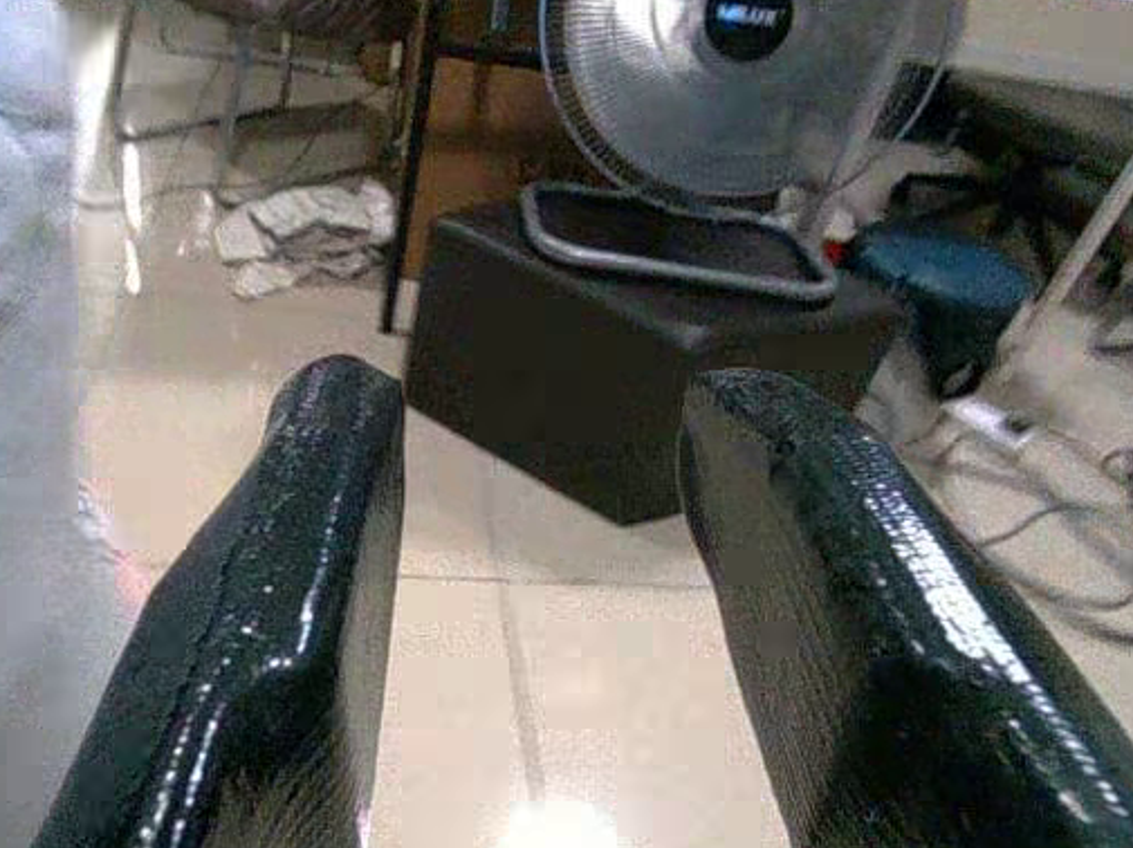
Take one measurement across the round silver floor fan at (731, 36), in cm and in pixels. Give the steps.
Physical span ≈ 41.9 cm
Edge pixels: (542, 7), (938, 69)
Span in the image = √((938 - 542)² + (69 - 7)²) = 401 px
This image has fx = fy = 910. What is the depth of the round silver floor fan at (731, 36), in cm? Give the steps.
Distance from the camera = focal length · physical span / span in the image = 910 · 41.9 / 401 = 95.1 cm
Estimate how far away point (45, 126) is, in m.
0.257
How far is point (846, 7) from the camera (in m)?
0.923
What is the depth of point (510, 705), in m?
0.891
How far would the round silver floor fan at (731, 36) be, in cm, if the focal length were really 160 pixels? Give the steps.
Distance from the camera = focal length · physical span / span in the image = 160 · 41.9 / 401 = 16.7 cm
